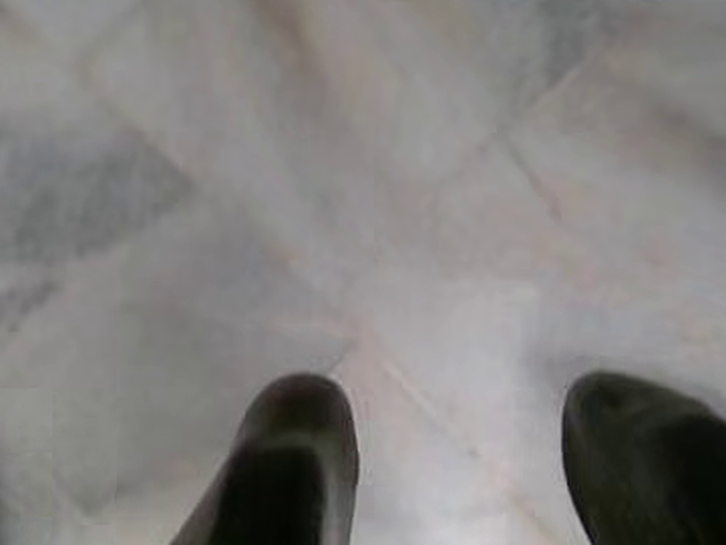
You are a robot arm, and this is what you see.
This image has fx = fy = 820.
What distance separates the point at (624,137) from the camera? 0.654 m
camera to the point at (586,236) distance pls 0.645 m
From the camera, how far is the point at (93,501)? 0.620 m
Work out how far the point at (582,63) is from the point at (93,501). 0.515 m
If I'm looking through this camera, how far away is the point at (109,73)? 0.661 m
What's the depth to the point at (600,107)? 0.657 m
